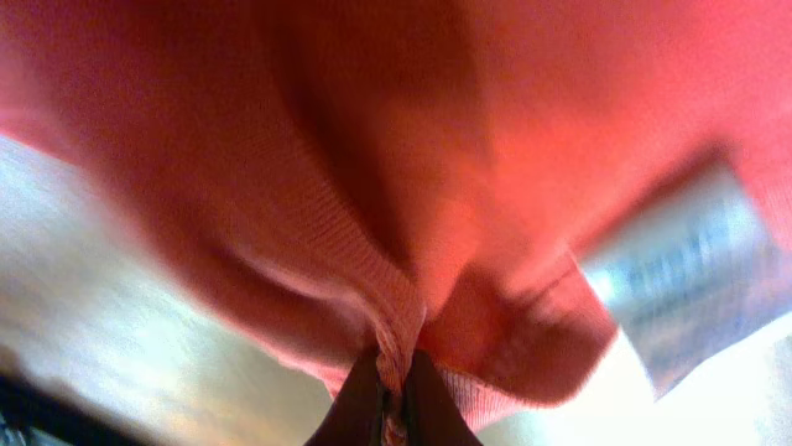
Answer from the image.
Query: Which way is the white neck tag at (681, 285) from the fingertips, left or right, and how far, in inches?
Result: Right 3.5 inches.
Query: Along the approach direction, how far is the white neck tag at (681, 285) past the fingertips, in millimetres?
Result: 31 millimetres.
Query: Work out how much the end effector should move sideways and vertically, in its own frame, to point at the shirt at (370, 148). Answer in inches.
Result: Left 0.3 inches / up 1.6 inches.
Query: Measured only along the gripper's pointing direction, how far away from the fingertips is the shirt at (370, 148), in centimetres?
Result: 4.7 centimetres.
